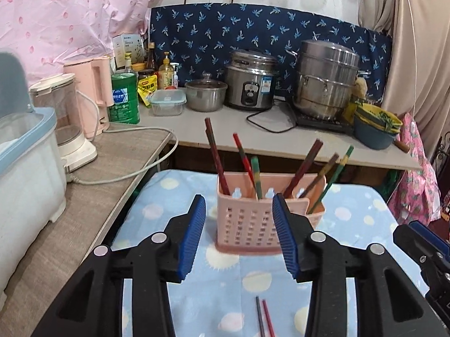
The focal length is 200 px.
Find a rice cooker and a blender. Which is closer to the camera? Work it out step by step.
Rice cooker: pixel (251, 70), depth ≈ 81.6 cm
Blender: pixel (80, 153), depth ≈ 40.1 cm
Depths: 40.1 < 81.6
Closer to the camera: blender
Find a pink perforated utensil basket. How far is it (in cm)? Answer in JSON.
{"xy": [245, 224], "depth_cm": 30.4}
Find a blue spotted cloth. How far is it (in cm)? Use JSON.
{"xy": [214, 304], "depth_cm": 24.7}
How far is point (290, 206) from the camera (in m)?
0.28
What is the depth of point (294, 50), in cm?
100.3
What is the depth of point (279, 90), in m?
1.16
